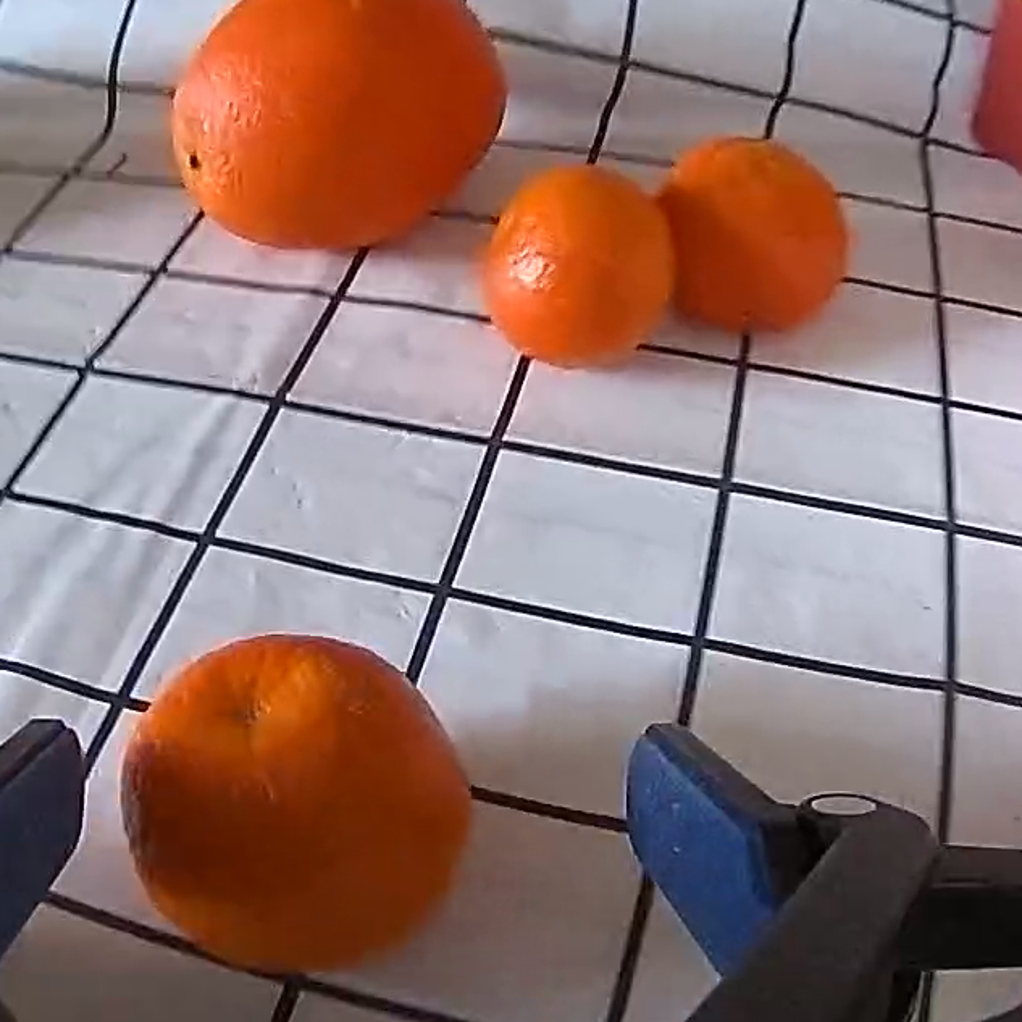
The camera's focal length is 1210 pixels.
- the mandarin aperture needed: 1.9 inches
- measured depth of the mandarin: 5.9 inches
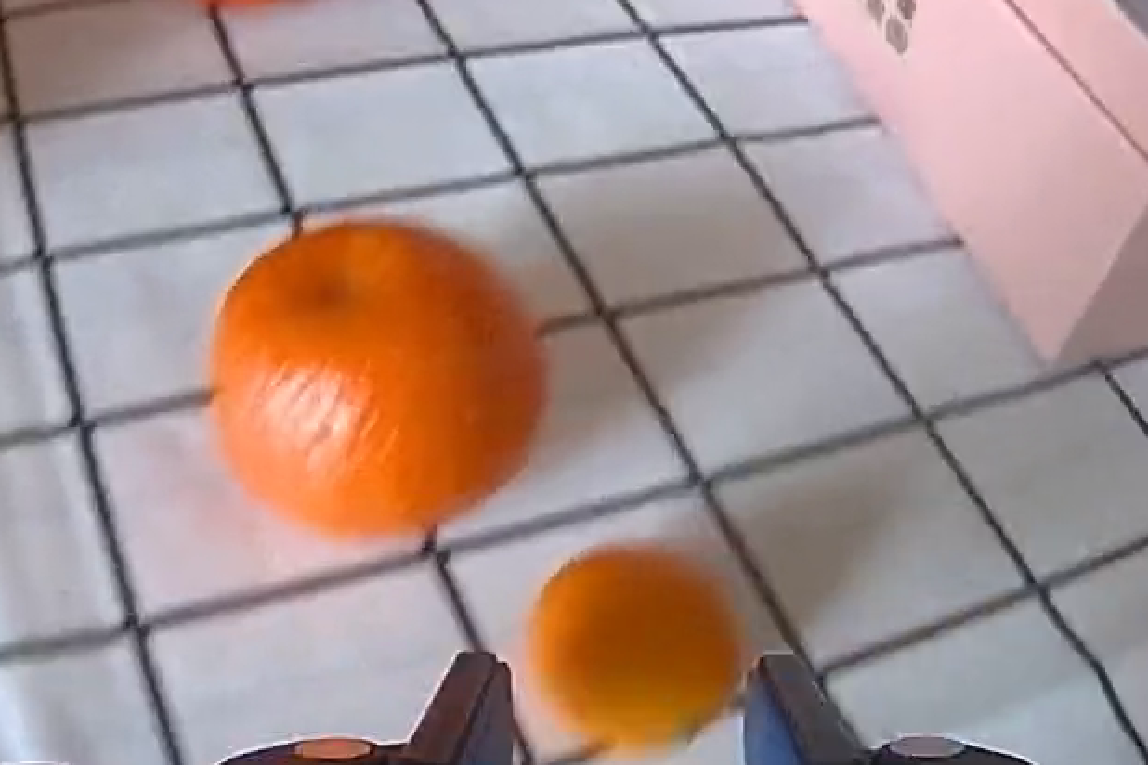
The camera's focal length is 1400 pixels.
- the small mandarin aperture needed: 1.2 inches
- measured depth of the small mandarin: 7.3 inches
